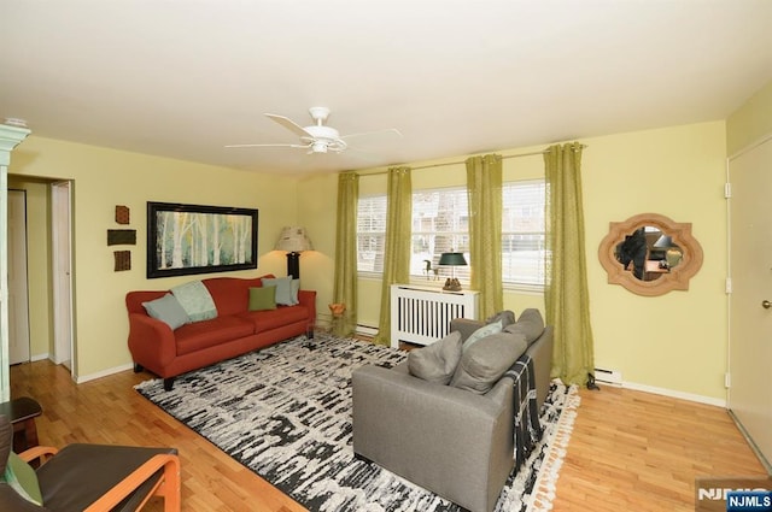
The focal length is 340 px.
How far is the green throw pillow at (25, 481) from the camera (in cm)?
141.6
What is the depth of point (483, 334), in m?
2.500
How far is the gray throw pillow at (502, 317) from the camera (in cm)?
289.1
